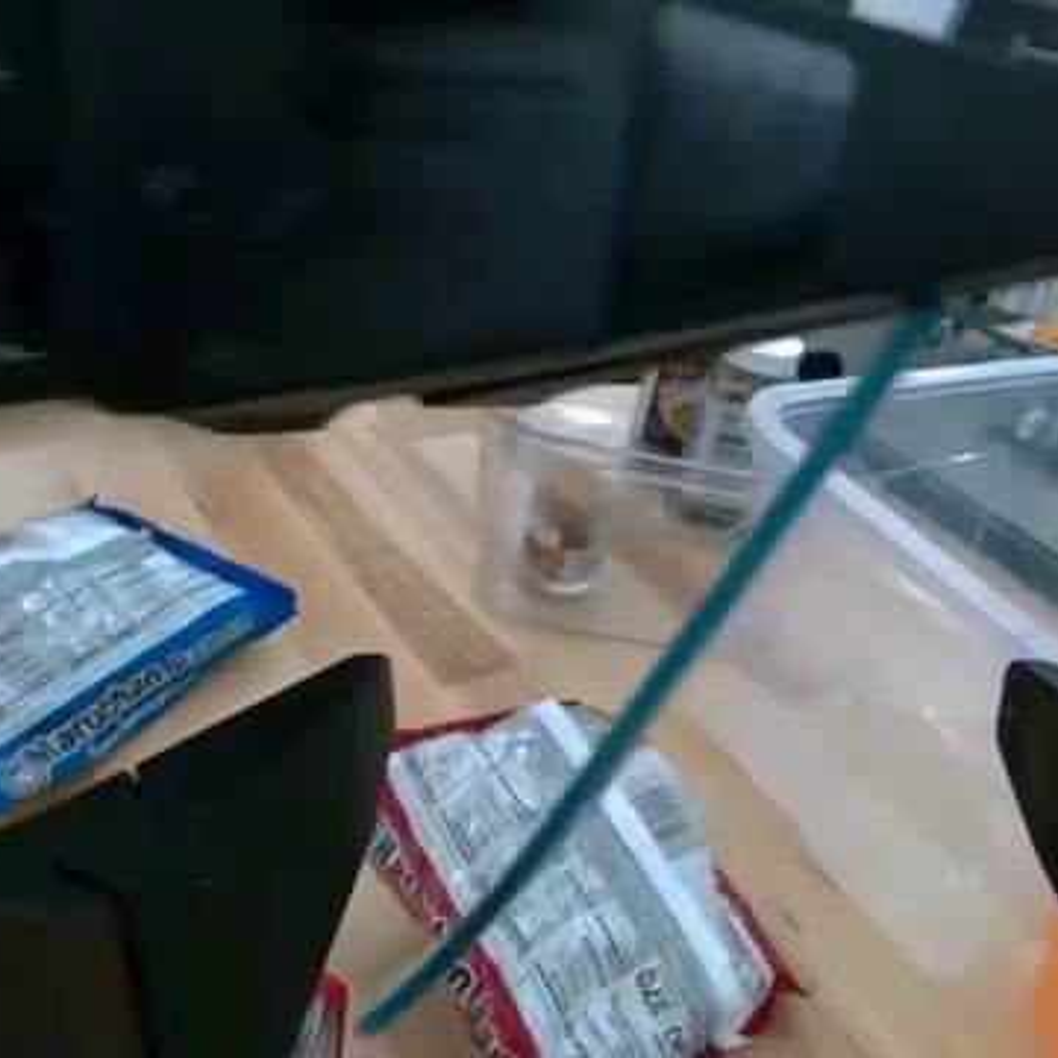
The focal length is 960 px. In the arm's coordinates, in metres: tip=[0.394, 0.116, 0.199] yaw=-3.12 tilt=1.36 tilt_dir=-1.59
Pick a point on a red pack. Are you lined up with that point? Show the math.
Red pack: at (621, 968)
Spot straight below the gripper: (702, 695)
Gap right in the image ≈ 0.022 m (as if seen from straight overhead; perspective puts the point's pixel left of the landing spot)
Gap up in the image ≈ 0.073 m (as if seen from straight overhead; perspective puts the point's pixel below the landing spot)
Image right, in the arm's axes = (cos(yaw), sin(yaw)) = (cos(-3.12), sin(-3.12)) = (-1.000, -0.022)
Image up, in the arm's axes = (-sin(yaw), cos(yaw)) = (0.022, -1.000)
Move = gap right * image right + gap up * image up = 0.022 * (-1.000, -0.022) + 0.073 * (0.022, -1.000) = (-0.020, -0.073) m
Goal = tip + move = (0.394, 0.116) + (-0.020, -0.073) = (0.374, 0.043) m
Length of the move = sqrt((-0.020)^2 + (-0.073)^2) = 0.076 m
Lined up (within 0.02 m)? 0.076 >= 0.02, so no
